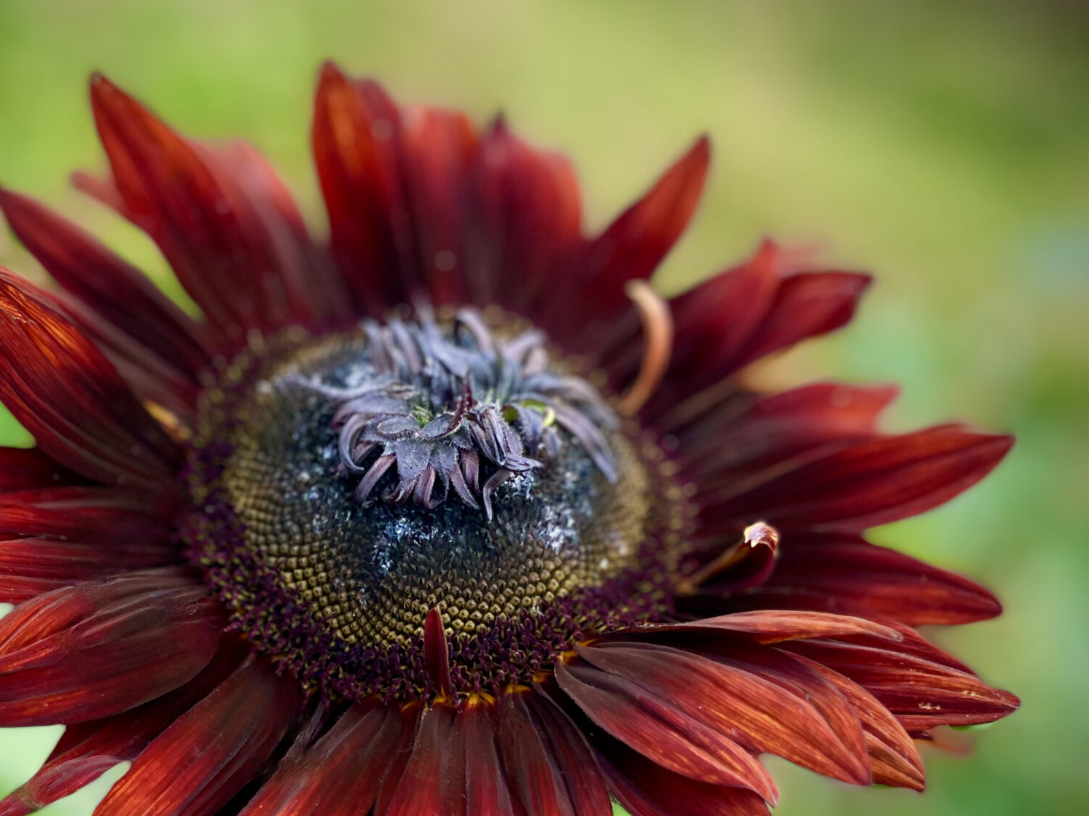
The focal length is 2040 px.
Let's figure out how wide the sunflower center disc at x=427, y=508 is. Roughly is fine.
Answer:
Approx. 6 cm
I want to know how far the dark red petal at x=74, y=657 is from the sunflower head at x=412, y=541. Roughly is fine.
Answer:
Approx. 4 cm
